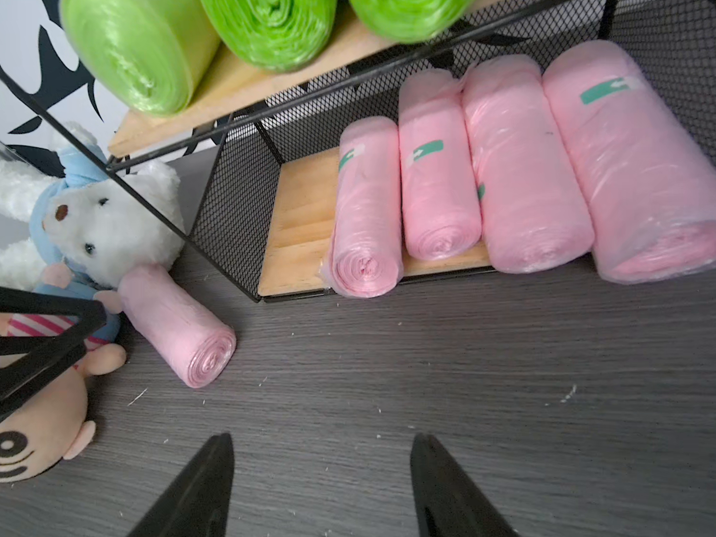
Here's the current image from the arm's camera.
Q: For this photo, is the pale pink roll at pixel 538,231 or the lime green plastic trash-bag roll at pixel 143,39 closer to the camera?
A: The lime green plastic trash-bag roll
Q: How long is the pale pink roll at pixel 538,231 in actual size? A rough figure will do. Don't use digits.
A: One hundred forty-two millimetres
